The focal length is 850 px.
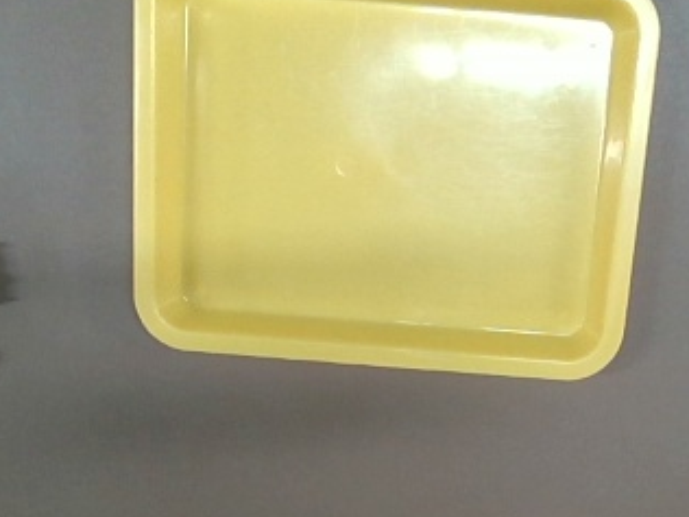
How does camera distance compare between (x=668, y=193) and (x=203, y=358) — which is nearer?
(x=668, y=193)

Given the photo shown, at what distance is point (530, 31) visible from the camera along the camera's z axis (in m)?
0.56

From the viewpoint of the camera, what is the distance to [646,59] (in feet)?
1.72

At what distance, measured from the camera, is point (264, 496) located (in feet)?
2.06

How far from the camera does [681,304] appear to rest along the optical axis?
0.56 meters

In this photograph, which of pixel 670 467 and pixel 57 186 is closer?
pixel 670 467

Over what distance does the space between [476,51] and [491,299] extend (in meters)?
0.17

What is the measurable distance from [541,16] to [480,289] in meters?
0.19

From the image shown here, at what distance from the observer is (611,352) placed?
1.805ft

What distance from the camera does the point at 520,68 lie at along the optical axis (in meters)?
0.56

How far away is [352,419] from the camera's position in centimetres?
61.0

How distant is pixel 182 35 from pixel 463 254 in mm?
237

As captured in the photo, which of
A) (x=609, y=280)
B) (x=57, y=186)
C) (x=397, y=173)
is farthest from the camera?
(x=57, y=186)

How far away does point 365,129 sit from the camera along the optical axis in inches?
22.85

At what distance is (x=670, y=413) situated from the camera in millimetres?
574

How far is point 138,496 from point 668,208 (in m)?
0.44

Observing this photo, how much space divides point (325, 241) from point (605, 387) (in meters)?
0.22

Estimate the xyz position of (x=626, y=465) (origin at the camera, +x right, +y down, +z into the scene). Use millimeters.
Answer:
(205, 150, 585)

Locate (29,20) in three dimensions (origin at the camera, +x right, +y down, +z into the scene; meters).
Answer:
(-0.208, -0.157, 0.604)

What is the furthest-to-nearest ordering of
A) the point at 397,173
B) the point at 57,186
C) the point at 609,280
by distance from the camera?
the point at 57,186 → the point at 397,173 → the point at 609,280

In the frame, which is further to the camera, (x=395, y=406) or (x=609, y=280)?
(x=395, y=406)

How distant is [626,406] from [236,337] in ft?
0.91

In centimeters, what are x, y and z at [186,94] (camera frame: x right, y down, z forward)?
(-10.4, -10.9, 59.4)
